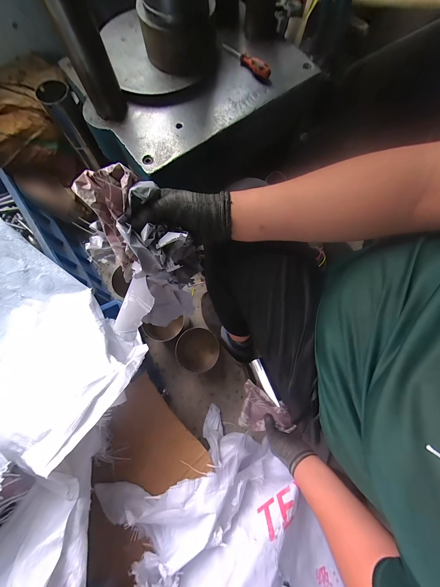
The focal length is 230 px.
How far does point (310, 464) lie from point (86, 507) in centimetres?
42.9

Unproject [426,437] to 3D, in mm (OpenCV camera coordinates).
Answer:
(154, 107, 172)

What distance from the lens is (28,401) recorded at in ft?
1.269

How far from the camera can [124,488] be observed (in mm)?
570

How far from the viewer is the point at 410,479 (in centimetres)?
16.8

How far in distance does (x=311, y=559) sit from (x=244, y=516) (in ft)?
0.646

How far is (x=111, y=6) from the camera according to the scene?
0.607m

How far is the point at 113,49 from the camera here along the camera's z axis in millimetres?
502

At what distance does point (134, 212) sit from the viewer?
30.3 centimetres

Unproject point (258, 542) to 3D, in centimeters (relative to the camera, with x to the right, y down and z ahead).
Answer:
(7.8, 50.2, 46.4)

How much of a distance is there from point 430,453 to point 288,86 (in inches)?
27.70

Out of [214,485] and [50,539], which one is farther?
[214,485]

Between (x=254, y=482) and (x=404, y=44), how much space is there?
3.563 feet

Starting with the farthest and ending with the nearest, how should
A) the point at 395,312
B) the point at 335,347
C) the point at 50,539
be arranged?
the point at 50,539 > the point at 335,347 > the point at 395,312

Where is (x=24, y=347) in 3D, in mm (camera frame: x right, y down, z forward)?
(-372, 103, 436)

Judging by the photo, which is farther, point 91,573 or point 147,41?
point 91,573

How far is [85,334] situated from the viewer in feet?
1.526

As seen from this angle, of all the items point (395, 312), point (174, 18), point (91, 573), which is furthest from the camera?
point (91, 573)

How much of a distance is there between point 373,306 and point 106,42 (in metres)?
0.751

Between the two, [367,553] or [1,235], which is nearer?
[367,553]

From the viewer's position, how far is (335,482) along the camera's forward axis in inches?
16.21

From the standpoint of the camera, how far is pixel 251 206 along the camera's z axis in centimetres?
31.5

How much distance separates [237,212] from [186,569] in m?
0.728
